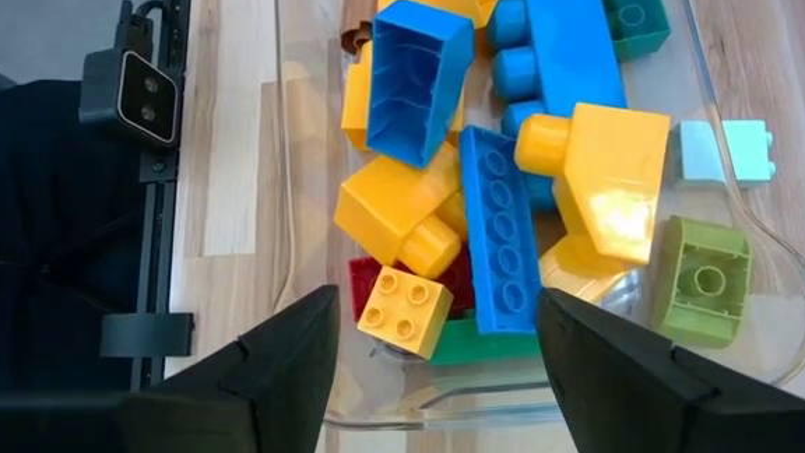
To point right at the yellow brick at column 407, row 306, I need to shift 6 millimetres left and 47 millimetres down.
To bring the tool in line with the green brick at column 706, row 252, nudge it right.
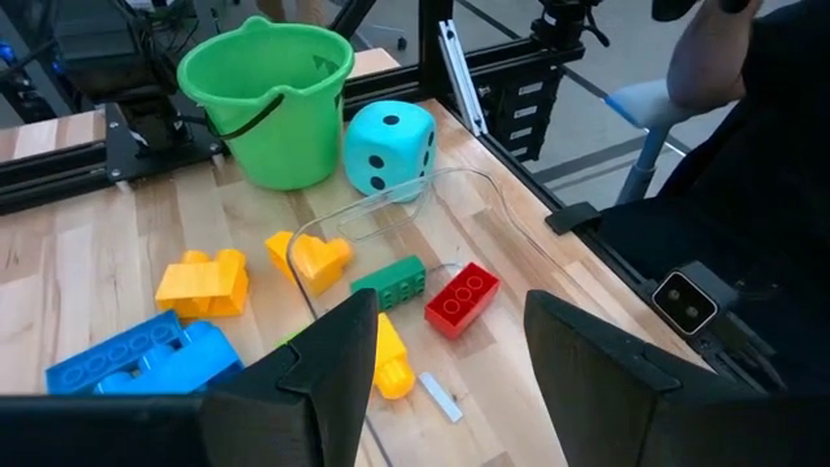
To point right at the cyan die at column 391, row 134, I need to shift 38 millimetres left and 9 millimetres up.
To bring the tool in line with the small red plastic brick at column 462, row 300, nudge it right.
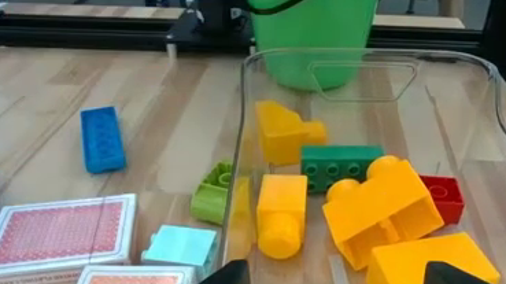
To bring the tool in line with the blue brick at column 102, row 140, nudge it left.
